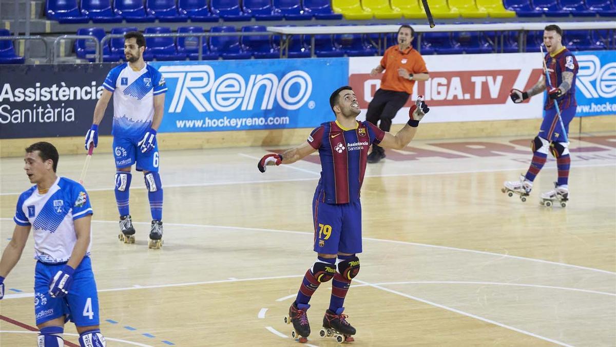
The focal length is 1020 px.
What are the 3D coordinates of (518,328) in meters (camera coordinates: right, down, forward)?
(1.96, 1.44, 9.52)

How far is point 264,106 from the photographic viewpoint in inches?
826

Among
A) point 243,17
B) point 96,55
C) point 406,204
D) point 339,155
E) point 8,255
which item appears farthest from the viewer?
point 243,17

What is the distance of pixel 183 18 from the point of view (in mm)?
23391

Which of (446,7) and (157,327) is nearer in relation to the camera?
(157,327)

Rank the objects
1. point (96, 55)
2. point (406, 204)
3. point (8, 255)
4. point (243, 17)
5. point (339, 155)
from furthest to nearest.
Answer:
point (243, 17) > point (96, 55) > point (406, 204) > point (339, 155) > point (8, 255)

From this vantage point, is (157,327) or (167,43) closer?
(157,327)

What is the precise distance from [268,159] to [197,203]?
271 inches

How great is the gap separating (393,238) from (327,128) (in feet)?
15.1

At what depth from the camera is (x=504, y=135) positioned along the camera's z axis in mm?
23250

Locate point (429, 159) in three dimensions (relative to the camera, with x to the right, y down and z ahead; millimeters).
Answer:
(2390, -282, 20031)

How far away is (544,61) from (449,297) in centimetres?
595

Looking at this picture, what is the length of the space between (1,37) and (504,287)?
11.6 meters

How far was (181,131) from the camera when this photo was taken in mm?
20453

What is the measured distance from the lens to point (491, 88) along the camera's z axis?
22.8 m

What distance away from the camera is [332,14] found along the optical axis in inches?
987

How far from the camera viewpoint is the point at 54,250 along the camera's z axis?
719cm

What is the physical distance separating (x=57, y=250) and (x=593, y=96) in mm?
18607

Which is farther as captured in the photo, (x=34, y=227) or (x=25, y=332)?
(x=25, y=332)

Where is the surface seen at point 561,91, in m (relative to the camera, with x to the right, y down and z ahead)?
(3.69, -1.19, 14.86)

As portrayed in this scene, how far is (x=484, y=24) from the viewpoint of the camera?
2398 centimetres

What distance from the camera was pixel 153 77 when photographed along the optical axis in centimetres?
1267

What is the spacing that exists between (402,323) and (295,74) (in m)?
12.1
